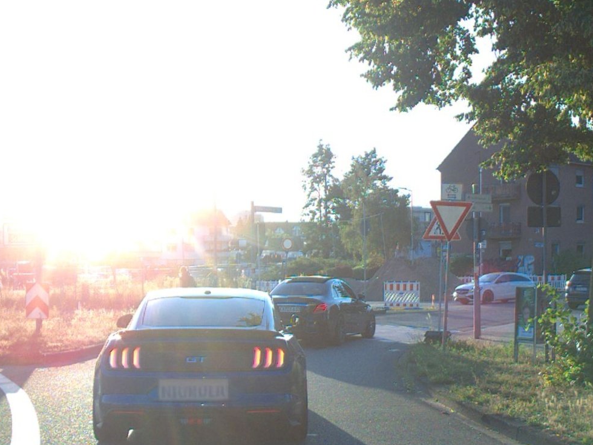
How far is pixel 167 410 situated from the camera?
790cm

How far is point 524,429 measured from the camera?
29.7ft

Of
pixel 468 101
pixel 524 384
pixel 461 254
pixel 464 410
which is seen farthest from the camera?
pixel 461 254

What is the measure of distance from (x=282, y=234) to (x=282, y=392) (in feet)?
128

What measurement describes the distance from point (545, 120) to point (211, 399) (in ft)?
30.7

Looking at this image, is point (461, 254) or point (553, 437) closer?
point (553, 437)

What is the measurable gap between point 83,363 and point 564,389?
8.98 meters

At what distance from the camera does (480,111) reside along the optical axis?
15947mm

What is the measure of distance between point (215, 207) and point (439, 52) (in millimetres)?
18471

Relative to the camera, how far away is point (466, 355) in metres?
17.2

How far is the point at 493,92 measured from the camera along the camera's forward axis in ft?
53.3

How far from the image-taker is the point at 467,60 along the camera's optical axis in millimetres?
15240

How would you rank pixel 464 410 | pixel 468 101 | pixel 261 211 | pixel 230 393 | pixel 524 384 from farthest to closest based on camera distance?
1. pixel 261 211
2. pixel 468 101
3. pixel 524 384
4. pixel 464 410
5. pixel 230 393

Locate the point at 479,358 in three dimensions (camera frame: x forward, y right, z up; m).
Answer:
(16.51, 3.13, -2.22)

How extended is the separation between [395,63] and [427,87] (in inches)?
22.6

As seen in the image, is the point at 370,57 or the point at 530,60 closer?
the point at 530,60

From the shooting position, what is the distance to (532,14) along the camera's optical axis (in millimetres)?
10274

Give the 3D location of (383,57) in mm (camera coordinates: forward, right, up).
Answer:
(14213, 1262, 2280)

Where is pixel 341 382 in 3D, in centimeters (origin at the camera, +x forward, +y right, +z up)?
(1409, 65, -221)

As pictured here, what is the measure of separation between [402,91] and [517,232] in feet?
197

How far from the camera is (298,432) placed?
8722 millimetres

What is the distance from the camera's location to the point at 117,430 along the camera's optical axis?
8.11 meters

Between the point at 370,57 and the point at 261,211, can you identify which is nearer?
the point at 370,57
